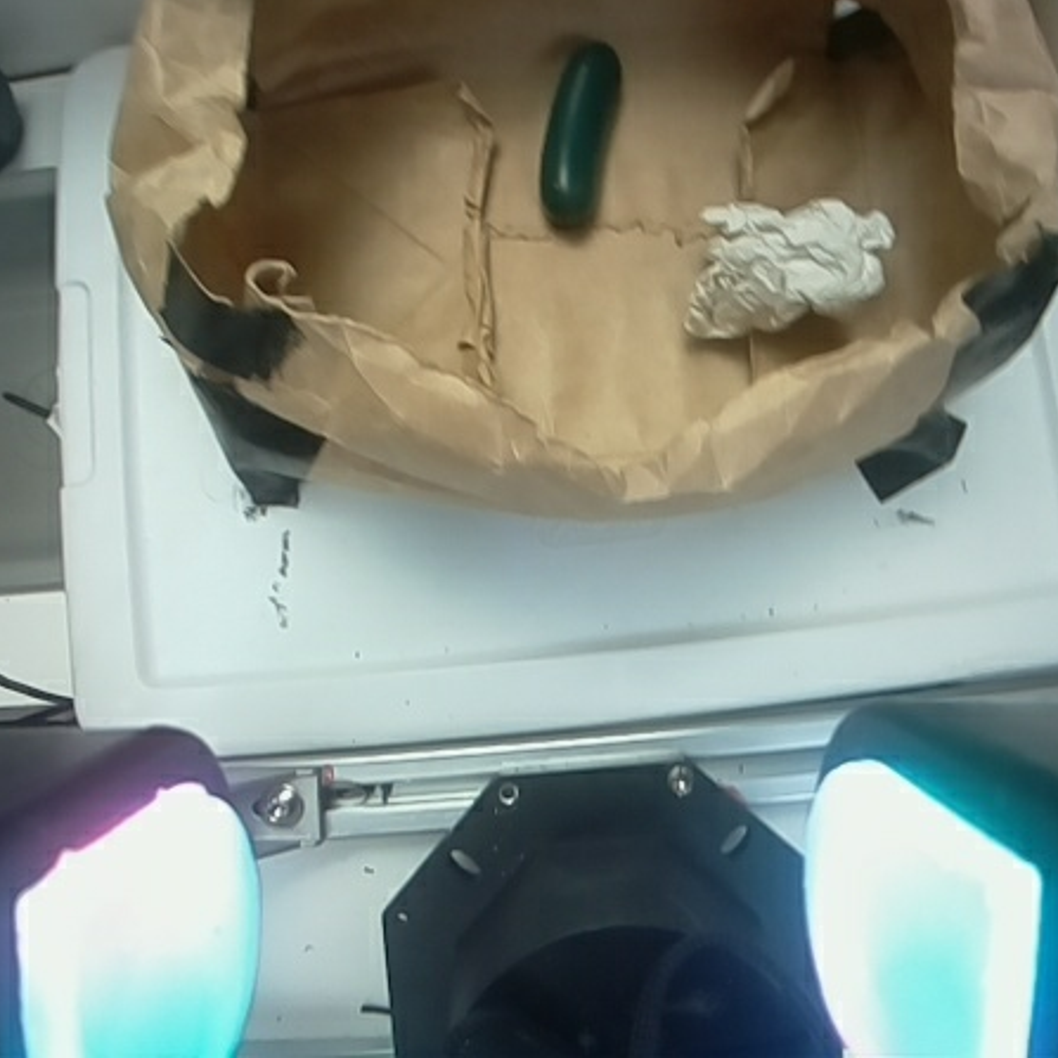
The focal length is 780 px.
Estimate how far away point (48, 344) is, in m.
0.310
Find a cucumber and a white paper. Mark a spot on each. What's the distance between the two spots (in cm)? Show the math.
Cucumber: pixel (583, 133), depth ≈ 28.5 cm
White paper: pixel (791, 263), depth ≈ 24.4 cm
Difference in the image plane ≈ 8.6 cm
Depth difference = 28.5 − 24.4 = 4.1 cm
Straight-line distance = √(difference in the image plane² + depth difference²) = √(8.6² + 4.1²) = 9.5 cm
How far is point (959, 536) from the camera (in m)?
0.278
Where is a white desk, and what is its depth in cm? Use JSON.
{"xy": [611, 583], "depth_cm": 28.1}
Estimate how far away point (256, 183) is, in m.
0.302
